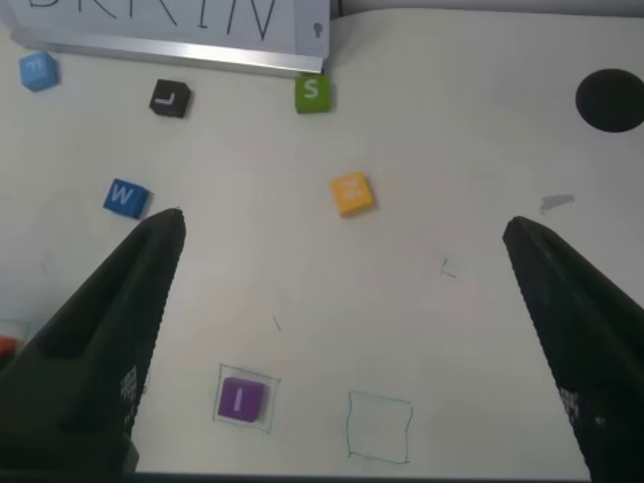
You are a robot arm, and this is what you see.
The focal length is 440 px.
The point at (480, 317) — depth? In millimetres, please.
about 352 mm
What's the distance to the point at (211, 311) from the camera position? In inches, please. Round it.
about 15 in
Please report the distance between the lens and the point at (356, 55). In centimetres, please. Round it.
about 41 cm
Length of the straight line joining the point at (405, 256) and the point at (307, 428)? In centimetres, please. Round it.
about 16 cm
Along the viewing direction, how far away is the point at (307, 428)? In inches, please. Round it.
about 14 in
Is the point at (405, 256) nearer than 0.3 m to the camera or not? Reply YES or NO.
NO
